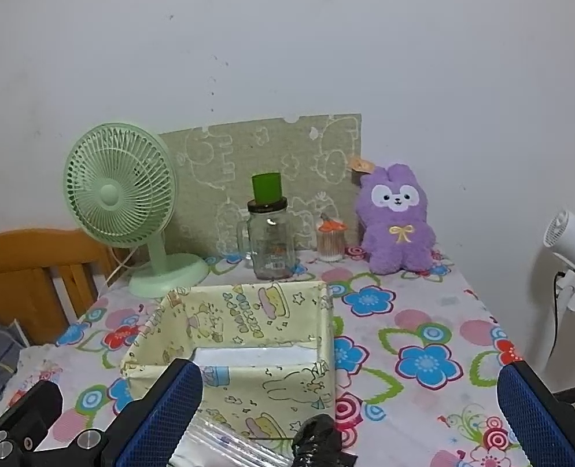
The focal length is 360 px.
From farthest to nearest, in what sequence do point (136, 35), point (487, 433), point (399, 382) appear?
1. point (136, 35)
2. point (399, 382)
3. point (487, 433)

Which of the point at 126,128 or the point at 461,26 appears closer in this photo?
the point at 126,128

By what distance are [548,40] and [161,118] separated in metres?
0.885

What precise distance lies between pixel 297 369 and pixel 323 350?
0.031 meters

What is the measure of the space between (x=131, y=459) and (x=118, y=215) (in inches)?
21.27

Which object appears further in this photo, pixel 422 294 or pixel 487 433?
pixel 422 294

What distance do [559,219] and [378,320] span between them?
483mm

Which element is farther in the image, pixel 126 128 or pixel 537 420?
pixel 126 128

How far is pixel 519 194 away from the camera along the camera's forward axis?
2.276 feet

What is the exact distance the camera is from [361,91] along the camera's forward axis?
0.664 m

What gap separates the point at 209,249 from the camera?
31.42 inches

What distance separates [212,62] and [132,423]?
723mm

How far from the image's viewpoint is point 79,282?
2.690ft

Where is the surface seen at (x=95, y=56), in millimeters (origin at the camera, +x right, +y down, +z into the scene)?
(-460, -410, 668)

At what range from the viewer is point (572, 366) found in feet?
2.796

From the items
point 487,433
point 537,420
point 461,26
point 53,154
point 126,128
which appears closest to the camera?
point 537,420

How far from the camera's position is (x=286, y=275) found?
0.652 metres

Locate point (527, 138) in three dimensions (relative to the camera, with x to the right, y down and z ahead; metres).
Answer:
(0.528, -0.229, 0.650)

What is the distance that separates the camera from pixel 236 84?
680 millimetres

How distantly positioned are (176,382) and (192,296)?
1.125 ft

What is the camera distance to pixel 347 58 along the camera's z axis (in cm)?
64.5

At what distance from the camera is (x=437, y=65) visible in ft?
2.063

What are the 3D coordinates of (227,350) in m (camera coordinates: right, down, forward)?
(-0.080, 0.148, 0.436)
